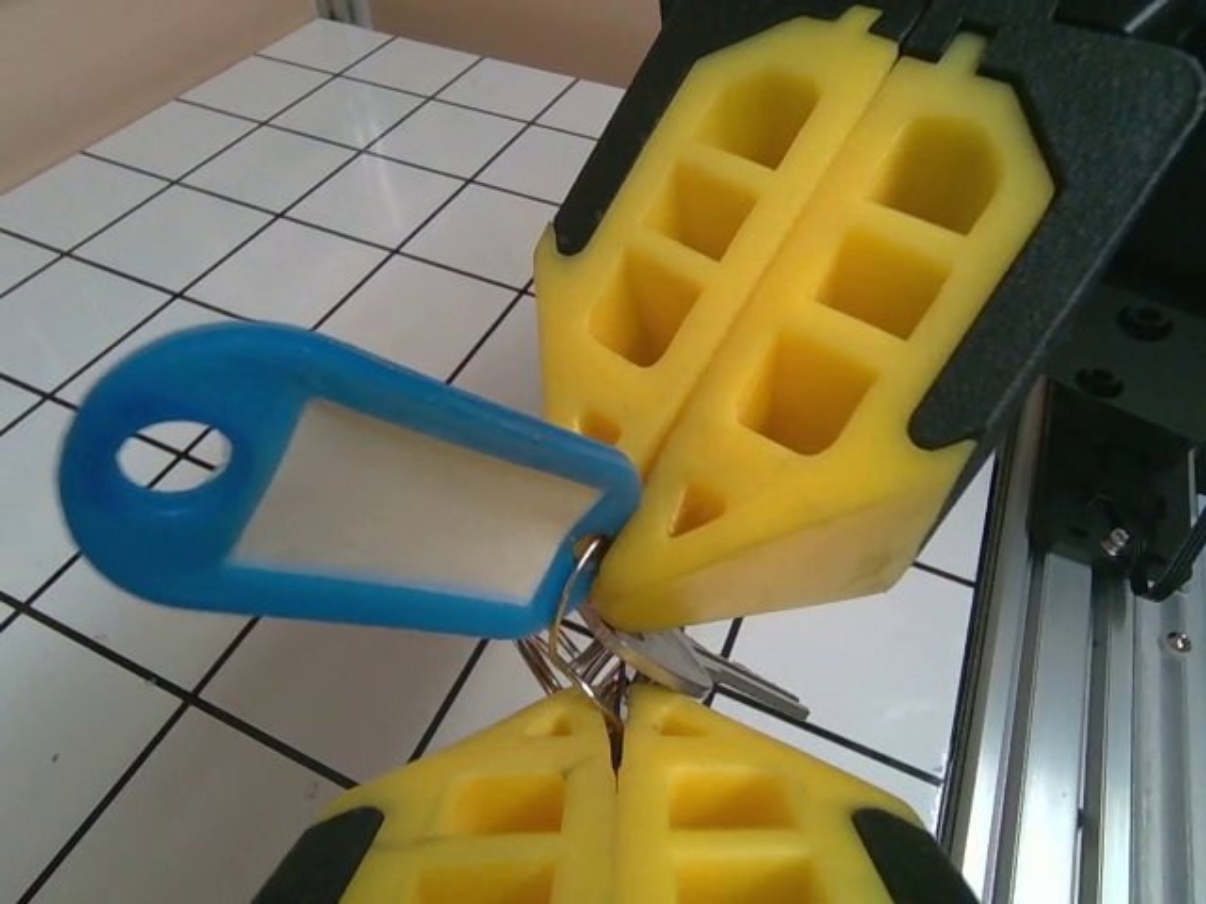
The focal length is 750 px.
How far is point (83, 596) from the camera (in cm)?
34.3
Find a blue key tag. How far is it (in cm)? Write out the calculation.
Location: (379, 498)
Opposite edges: (63, 449), (635, 508)
Size in pixels = √((635 - 63)² + (508 - 449)²) = 575 px
Actual size ≈ 4.7 cm
Distance from the camera = focal length · actual size / size in pixels = 750 · 4.7 / 575 = 6.1 cm
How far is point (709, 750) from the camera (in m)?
0.07
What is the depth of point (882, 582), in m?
0.09
